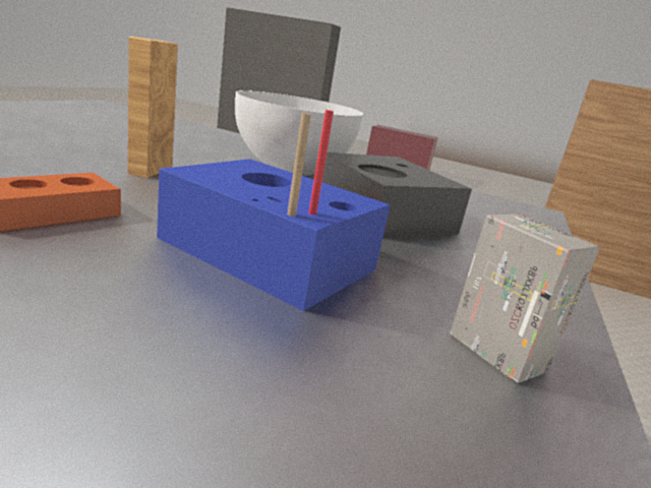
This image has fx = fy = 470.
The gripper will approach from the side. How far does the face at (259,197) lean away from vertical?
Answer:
approximately 89°
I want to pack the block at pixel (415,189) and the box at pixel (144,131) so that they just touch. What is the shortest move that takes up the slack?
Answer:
approximately 16.6 centimetres
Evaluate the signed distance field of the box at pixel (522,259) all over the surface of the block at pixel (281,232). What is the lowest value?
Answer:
approximately 7.8 centimetres
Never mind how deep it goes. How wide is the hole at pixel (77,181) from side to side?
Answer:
approximately 2.5 centimetres
